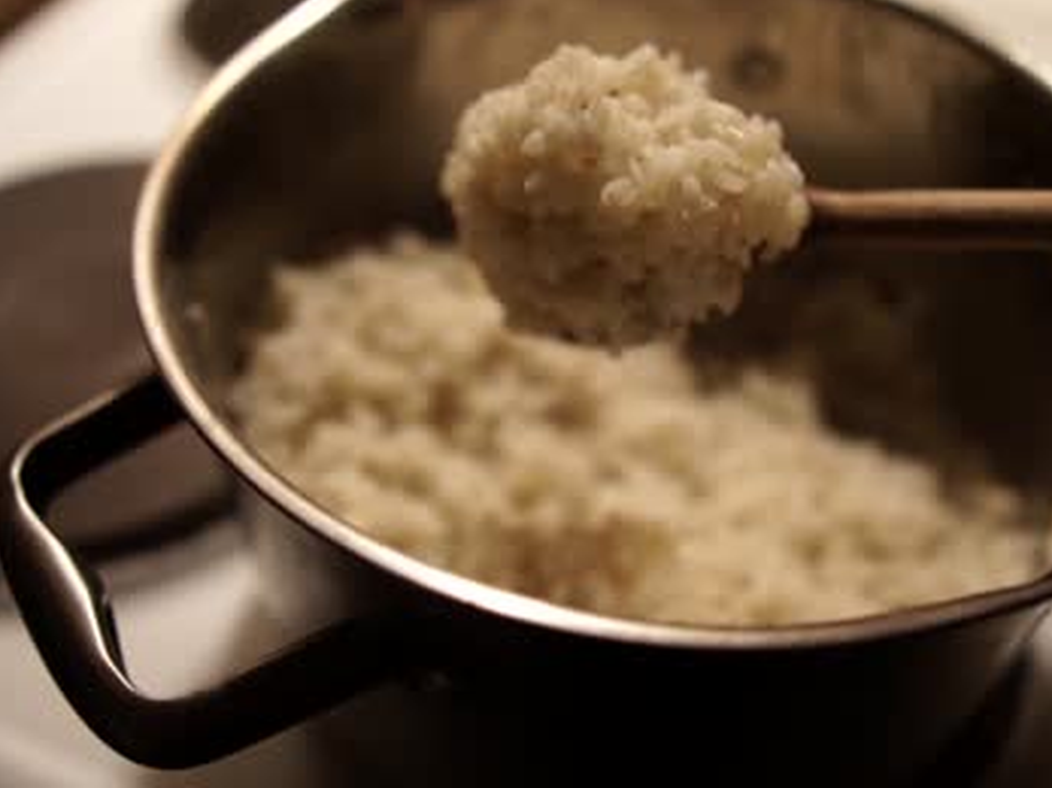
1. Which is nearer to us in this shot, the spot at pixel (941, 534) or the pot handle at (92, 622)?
the pot handle at (92, 622)
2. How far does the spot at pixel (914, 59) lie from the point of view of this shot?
485 mm
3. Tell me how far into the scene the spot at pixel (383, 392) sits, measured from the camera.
490 mm
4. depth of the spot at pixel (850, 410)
522 mm
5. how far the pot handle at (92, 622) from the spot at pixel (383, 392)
135 mm
